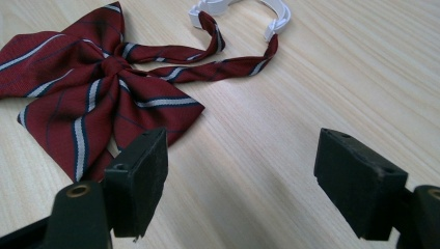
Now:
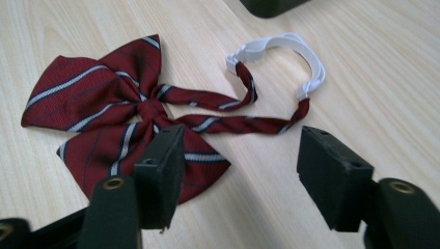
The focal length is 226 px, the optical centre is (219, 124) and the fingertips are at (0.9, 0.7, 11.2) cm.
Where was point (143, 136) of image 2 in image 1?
[109, 90]
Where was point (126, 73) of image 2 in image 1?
[88, 39]
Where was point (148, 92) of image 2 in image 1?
[112, 50]
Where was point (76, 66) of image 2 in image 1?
[35, 40]
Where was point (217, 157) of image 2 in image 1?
[189, 100]
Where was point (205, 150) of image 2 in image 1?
[176, 95]
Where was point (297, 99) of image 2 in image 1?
[267, 42]
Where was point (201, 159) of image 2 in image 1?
[172, 103]
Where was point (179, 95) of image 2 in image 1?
[144, 52]
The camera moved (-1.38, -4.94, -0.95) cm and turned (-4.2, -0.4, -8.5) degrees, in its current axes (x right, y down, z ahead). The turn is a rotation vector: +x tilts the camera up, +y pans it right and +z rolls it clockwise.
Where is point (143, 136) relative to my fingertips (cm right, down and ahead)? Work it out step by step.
Same point in image 1: (109, 90)
Lens distortion: small
With the camera's turn undone = (109, 90) rotated by (4.2, 0.4, 8.5) degrees = (117, 57)
Parallax in y = 57 - 136 = -79 px
Pixels from centre = 57 - 124 = -67 px
Depth = (focal length * move down - pixels from centre * move ahead) / parallax = (226 * (-4.94) - (-67) * (-0.95)) / (-79) = (-1116.44 - 63.65) / (-79) = -1180.09 / (-79) = 14.9 cm
Right of the camera = (x - centre x) * depth / focal length = (143 - 219) * 14.9 / 226 = -5.0 cm
Down from the camera = (y - centre y) * depth / focal length = (136 - 124) * 14.9 / 226 = 0.8 cm
From the fingertips = (right, down, depth) - fingertips = (-5.0, 0.8, 14.9) - (0.9, 0.7, 11.2) = (-5.9, 0.1, 3.7) cm
Between the fingers? no
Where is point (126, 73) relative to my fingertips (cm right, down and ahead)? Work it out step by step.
Same point in image 1: (88, 39)
Lens distortion: small
With the camera's turn undone = (88, 39) rotated by (4.2, 0.4, 8.5) degrees = (101, 1)
Parallax in y = 1 - 73 = -72 px
Pixels from centre = 1 - 124 = -123 px
Depth = (focal length * move down - pixels from centre * move ahead) / parallax = (226 * (-4.94) - (-123) * (-0.95)) / (-72) = (-1116.44 - 116.85) / (-72) = -1233.29 / (-72) = 17.1 cm
Right of the camera = (x - centre x) * depth / focal length = (126 - 219) * 17.1 / 226 = -7.0 cm
Down from the camera = (y - centre y) * depth / focal length = (73 - 124) * 17.1 / 226 = -3.9 cm
From the fingertips = (right, down, depth) - fingertips = (-7.0, -3.9, 17.1) - (0.9, 0.7, 11.2) = (-7.9, -4.6, 5.9) cm
Between the fingers? no
